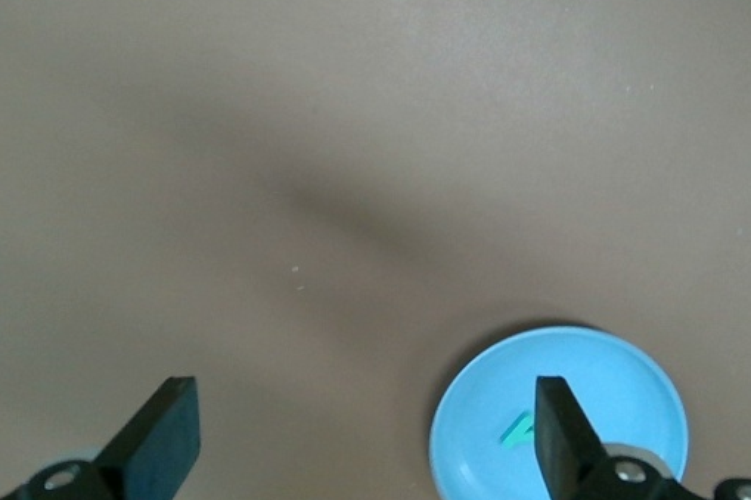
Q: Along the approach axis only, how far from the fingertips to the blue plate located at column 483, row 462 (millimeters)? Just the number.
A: 281
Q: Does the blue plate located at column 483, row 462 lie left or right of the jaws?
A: right
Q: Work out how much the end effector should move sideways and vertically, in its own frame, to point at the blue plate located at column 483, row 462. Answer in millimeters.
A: right by 74, then down by 198
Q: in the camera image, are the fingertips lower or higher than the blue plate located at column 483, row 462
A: higher
